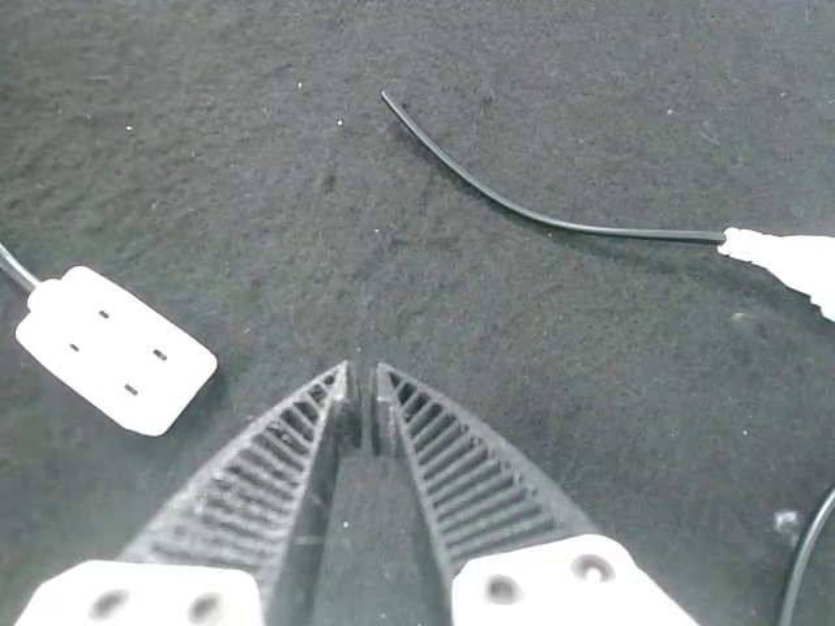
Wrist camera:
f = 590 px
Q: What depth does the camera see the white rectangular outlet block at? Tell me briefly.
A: The depth is 0.164 m.
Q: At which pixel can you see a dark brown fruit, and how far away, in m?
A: I don't see the dark brown fruit anywhere in the frame.
